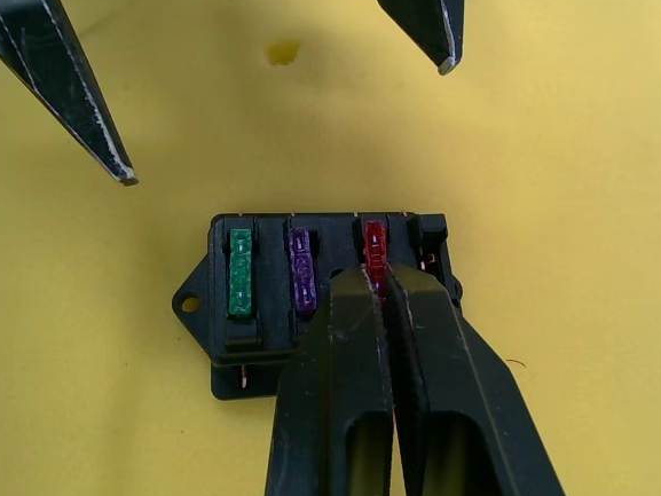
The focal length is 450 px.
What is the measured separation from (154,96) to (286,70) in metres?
0.045

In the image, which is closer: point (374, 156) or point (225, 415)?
point (225, 415)

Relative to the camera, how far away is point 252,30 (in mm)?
156

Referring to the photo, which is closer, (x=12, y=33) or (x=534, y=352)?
(x=12, y=33)

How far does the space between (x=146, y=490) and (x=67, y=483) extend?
0.018 meters

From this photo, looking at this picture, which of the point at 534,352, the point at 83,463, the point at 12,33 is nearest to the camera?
the point at 12,33

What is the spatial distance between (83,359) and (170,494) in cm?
4.1

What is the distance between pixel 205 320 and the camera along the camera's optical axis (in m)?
0.121

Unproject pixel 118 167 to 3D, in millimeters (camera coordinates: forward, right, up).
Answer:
(89, -42, 16)

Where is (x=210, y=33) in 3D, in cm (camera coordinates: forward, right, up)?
(15.3, -4.1, 7.3)

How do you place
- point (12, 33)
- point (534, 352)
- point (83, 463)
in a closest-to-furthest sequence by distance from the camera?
point (12, 33) → point (83, 463) → point (534, 352)

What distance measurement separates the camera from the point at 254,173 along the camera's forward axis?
0.141m

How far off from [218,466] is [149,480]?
17mm

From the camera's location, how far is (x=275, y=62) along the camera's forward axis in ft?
0.505

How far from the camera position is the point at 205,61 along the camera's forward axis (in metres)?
0.149

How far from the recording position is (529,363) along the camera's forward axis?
0.138 meters

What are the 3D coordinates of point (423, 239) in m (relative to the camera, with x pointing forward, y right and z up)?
(0.123, 0.025, 0.002)

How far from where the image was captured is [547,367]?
0.138 metres

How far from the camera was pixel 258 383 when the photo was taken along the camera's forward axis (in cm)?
11.8

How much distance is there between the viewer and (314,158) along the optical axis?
0.480ft

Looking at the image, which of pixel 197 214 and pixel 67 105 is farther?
pixel 197 214

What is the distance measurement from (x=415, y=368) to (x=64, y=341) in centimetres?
9.7

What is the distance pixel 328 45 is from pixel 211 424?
5.09 inches
